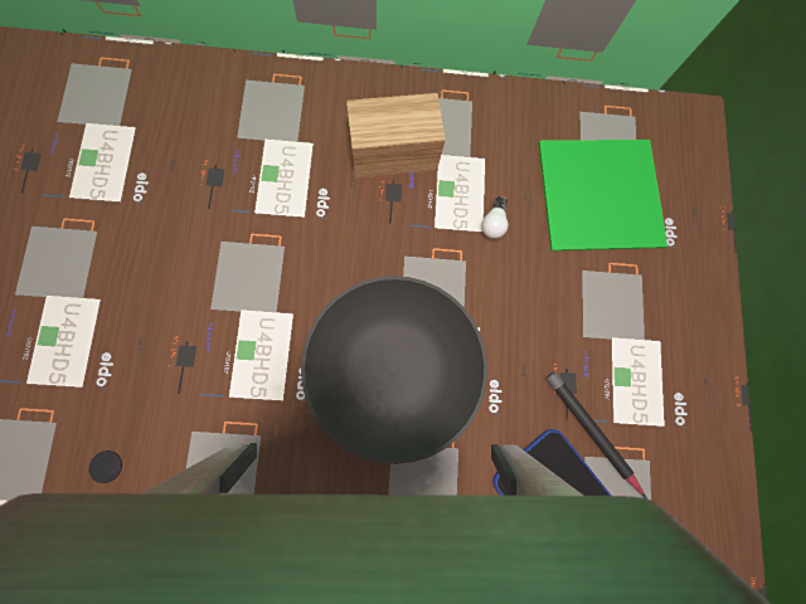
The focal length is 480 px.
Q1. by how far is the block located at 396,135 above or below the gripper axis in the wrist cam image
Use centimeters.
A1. 17.3 cm up

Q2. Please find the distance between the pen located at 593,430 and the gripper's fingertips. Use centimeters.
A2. 29.4 cm

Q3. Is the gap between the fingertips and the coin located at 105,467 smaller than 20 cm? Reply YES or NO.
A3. NO

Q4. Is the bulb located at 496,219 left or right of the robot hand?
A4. right

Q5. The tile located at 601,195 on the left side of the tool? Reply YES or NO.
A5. NO

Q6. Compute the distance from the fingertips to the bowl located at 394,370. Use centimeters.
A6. 24.2 cm

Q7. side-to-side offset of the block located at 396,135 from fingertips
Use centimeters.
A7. 0.3 cm to the right

